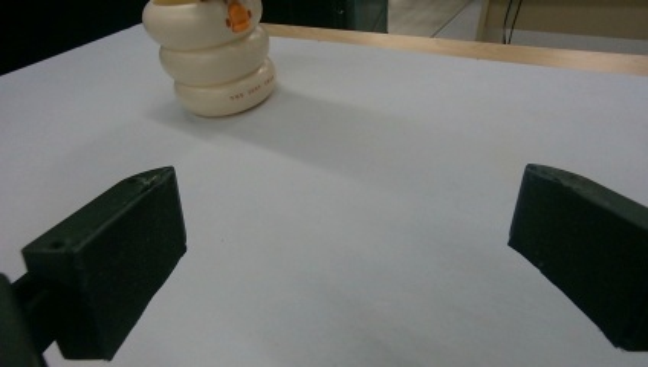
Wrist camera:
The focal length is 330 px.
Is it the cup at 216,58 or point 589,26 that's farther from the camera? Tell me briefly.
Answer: The more distant is point 589,26.
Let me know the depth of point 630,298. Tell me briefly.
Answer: 0.062 m.
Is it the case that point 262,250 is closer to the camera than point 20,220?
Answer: Yes
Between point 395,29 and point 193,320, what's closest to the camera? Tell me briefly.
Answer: Point 193,320 is in front.
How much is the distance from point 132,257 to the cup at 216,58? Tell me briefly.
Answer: Somewhere around 0.249 m.
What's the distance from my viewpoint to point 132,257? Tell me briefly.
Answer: About 0.069 m from the camera.
